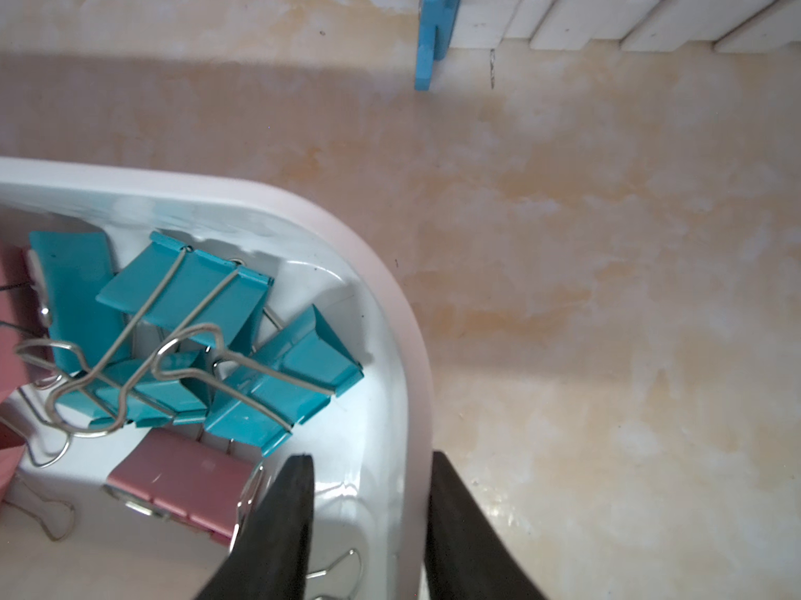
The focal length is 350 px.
To widen the gap between the pink clip seen at <175, 474> and the small teal clip seen at <303, 353>, which way in the picture should the pink clip seen at <175, 474> be slid, left or right? Format: JSON
Answer: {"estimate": "left"}
Would pulling the small teal clip seen at <303, 353> toward the pink clip seen at <175, 474> mean dragging it to the right in the image? Format: JSON
Answer: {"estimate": "no"}
Turning the image 90 degrees clockwise, in which half would the teal binder clip seen at <202, 269> land, top or bottom? Format: JSON
Answer: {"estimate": "top"}
